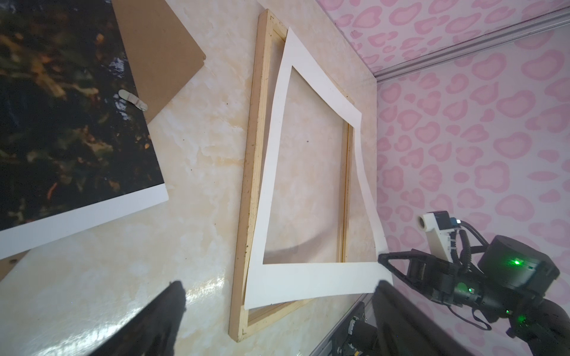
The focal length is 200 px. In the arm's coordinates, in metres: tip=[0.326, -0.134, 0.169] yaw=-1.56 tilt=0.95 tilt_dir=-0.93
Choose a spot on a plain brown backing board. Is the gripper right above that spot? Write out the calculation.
Plain brown backing board: at (165, 55)
Going straight down, the gripper lands at: (154, 236)
Error right in the image ~ 0.006 m
Error up in the image ~ 0.175 m
Image right, in the arm's axes = (cos(yaw), sin(yaw)) = (cos(-1.56), sin(-1.56)) = (0.011, -1.000)
Image up, in the arm's axes = (-sin(yaw), cos(yaw)) = (1.000, 0.011)
Move = error right * image right + error up * image up = 0.006 * (0.011, -1.000) + 0.175 * (1.000, 0.011) = (0.175, -0.004) m
Goal = tip + move = (0.326, -0.134) + (0.175, -0.004) = (0.501, -0.138) m
Distance to move = sqrt(0.175**2 + (-0.004)**2) = 0.175 m
Lined up (within 0.02 m)? 0.175 >= 0.02, so no
